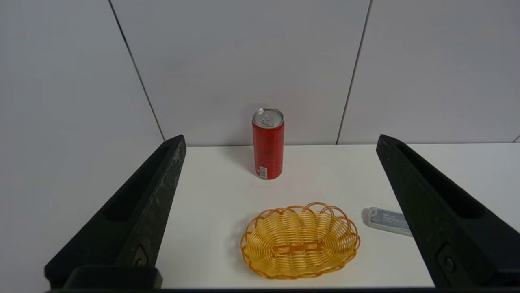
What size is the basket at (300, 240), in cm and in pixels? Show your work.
True size ≈ 18.1 cm
Edges: (241, 251), (357, 232)
Apparent size = √((357 - 241)² + (251 - 232)²) = 118 px
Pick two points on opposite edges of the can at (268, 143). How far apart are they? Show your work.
True size ≈ 5.3 cm
Edges: (253, 143), (283, 143)
Apparent size = 283 - 253 = 30 px
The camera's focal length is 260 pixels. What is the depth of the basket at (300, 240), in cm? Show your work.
Depth = focal length · true size / apparent size = 260 · 18.1 / 118 = 39.9 cm
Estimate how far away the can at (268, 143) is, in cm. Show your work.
Depth = focal length · true size / apparent size = 260 · 5.3 / 30 = 45.9 cm
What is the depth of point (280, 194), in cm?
51.9
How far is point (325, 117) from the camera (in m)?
0.55
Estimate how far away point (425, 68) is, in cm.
46.5
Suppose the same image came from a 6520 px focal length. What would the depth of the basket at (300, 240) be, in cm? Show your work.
Depth = focal length · true size / apparent size = 6520 · 18.1 / 118 = 1000.1 cm
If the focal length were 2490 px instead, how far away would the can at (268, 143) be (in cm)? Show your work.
Depth = focal length · true size / apparent size = 2490 · 5.3 / 30 = 439.9 cm
